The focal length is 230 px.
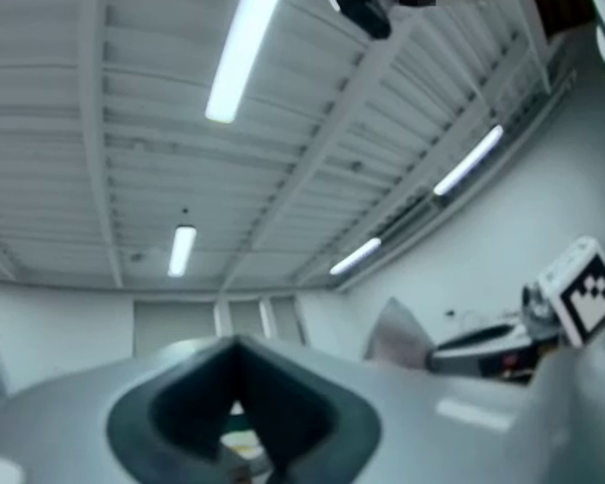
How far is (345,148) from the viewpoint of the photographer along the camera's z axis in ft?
7.703

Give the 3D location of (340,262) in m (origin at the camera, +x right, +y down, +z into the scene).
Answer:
(0.721, 0.388, 4.457)

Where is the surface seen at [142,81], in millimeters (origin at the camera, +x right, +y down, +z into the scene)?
(-999, -1096, 1054)

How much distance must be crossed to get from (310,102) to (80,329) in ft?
14.462

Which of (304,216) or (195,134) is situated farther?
(304,216)

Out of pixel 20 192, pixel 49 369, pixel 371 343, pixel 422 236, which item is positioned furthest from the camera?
pixel 422 236

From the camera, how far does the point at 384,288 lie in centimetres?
511.2

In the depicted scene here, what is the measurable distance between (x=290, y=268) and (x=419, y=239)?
2605 millimetres

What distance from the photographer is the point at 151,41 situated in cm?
88.8

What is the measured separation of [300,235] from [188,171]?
210.9 cm

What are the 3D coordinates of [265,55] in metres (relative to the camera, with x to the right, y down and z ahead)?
(-0.174, -1.287, 1.291)

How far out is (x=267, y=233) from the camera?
286.9 centimetres

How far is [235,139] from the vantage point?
178.2cm

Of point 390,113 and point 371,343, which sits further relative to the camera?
point 390,113

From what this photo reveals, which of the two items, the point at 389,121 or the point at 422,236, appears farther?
the point at 422,236

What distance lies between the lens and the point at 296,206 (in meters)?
2.945

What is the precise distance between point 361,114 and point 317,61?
0.730 meters

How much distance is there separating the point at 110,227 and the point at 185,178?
1.030 m

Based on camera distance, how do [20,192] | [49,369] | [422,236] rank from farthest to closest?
[422,236]
[49,369]
[20,192]

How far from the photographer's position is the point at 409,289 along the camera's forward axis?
4.657 metres

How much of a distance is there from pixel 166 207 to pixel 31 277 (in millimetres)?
3013

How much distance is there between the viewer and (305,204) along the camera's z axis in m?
2.977

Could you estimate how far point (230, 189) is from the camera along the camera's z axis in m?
2.280
